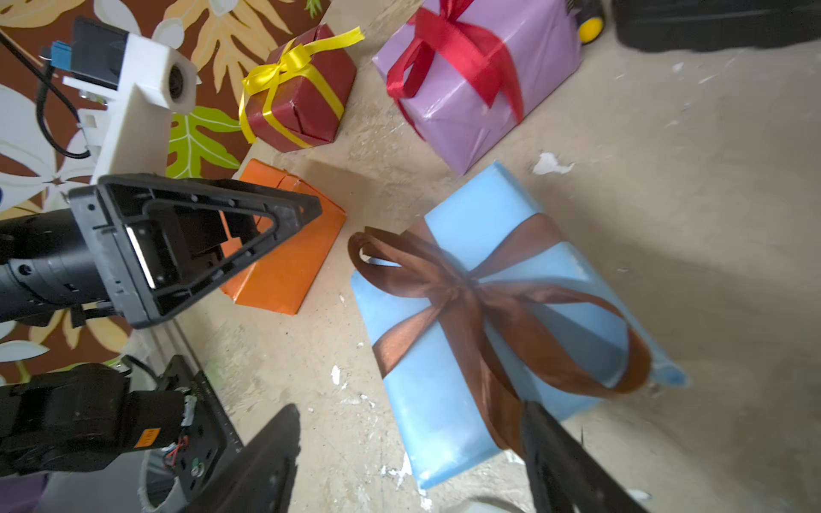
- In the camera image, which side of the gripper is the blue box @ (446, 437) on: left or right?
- Right.
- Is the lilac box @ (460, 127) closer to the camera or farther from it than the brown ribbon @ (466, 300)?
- Farther.
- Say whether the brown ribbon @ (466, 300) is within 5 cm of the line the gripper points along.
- Yes.
